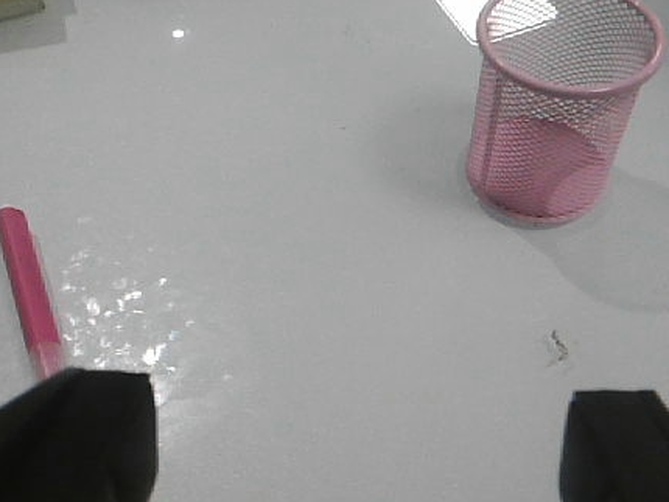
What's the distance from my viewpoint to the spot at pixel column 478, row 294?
39.1 cm

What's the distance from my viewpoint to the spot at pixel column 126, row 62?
51.1 cm

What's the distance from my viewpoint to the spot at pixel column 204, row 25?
53.3 cm

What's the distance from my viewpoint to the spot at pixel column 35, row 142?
47.1 cm

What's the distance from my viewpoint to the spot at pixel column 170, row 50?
51.7 cm

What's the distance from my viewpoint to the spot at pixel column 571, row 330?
37.5 cm

